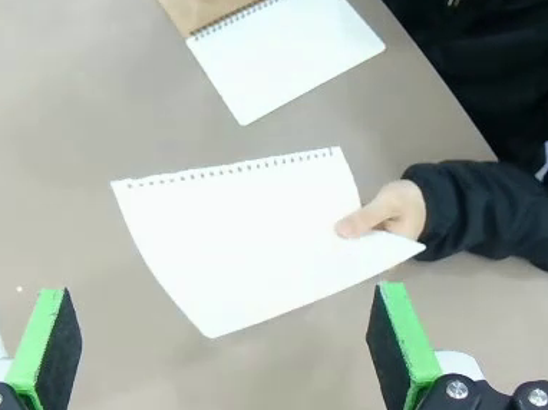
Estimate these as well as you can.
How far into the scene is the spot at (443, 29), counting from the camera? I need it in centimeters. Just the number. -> 60.3
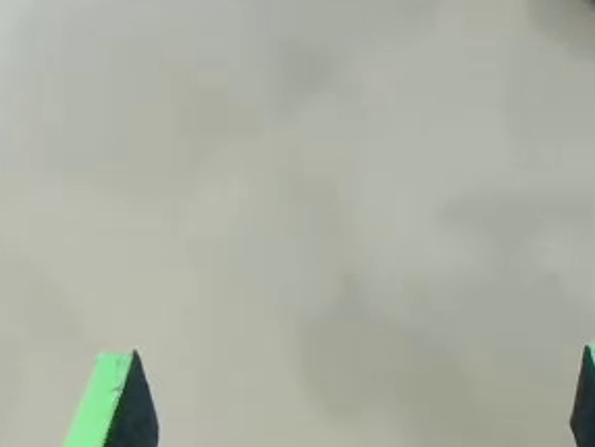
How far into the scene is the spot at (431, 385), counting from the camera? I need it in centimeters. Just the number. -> 36.6
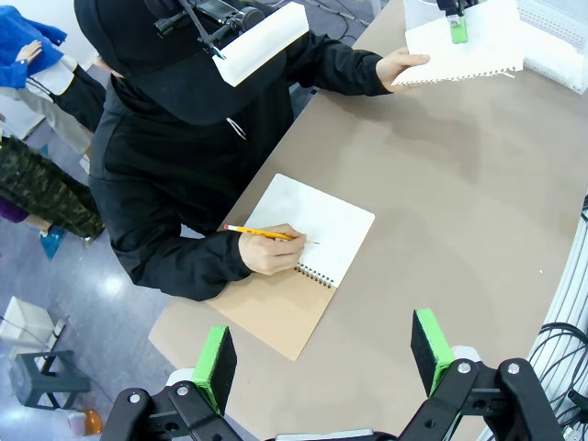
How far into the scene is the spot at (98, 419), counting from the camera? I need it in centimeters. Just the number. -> 147.9
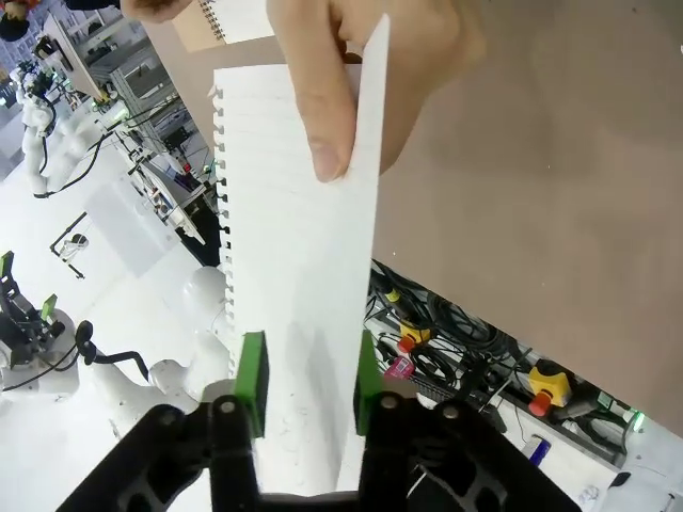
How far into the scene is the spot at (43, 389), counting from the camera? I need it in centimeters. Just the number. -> 45.9
